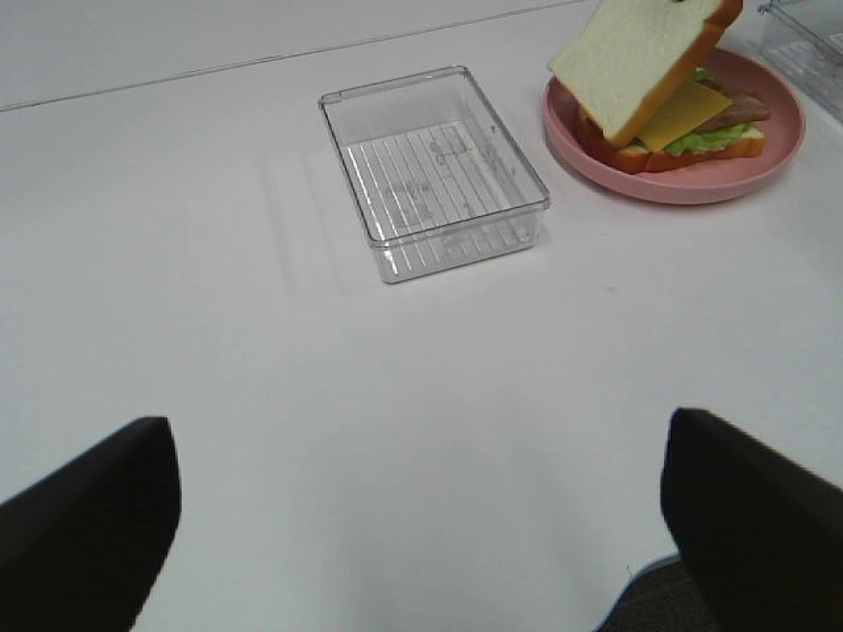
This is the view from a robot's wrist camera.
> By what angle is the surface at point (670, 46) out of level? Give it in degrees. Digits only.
60
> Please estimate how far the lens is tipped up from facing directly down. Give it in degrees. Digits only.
38
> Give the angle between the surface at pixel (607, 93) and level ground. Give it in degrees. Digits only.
39
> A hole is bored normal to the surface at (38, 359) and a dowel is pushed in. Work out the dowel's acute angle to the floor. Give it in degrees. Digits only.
90
